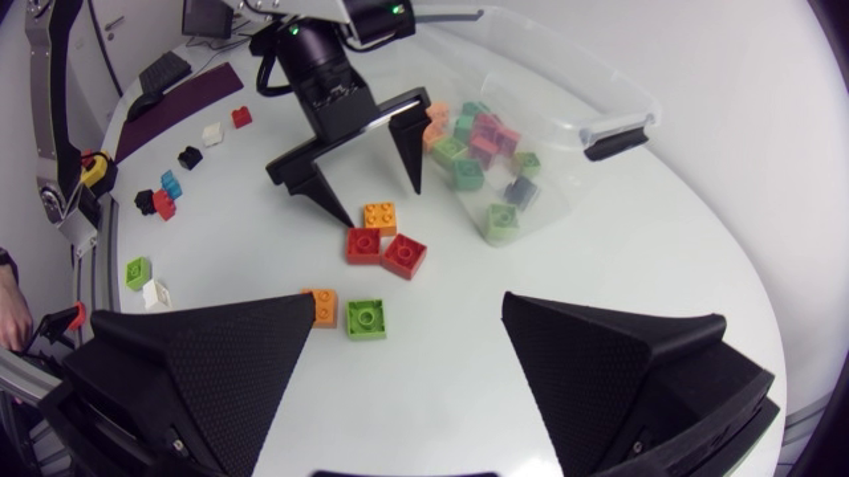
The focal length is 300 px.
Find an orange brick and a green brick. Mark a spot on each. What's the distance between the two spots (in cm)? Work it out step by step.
Orange brick: at (378, 212), depth ≈ 31.2 cm
Green brick: at (366, 326), depth ≈ 24.0 cm
Difference across the image ≈ 9.7 cm
Depth difference = 31.2 − 24.0 = 7.2 cm
Distance = √(difference across the image² + depth difference²) = √(9.7² + 7.2²) = 12.1 cm
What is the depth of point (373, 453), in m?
0.19
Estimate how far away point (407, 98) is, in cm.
26.2
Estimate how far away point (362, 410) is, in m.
0.21
